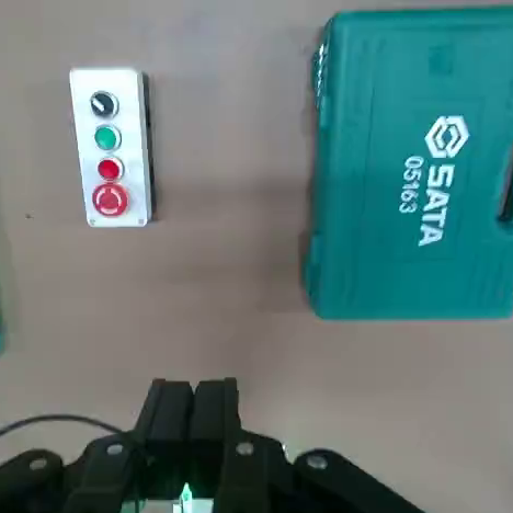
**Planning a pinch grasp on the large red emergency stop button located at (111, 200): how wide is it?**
Approximately 3.9 cm

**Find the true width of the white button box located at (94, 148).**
Approximately 7.8 cm

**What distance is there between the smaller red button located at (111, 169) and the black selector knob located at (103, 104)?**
Approximately 6.7 cm

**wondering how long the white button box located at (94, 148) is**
Approximately 16.9 cm

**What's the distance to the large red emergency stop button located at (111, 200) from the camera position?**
Approximately 47.5 cm

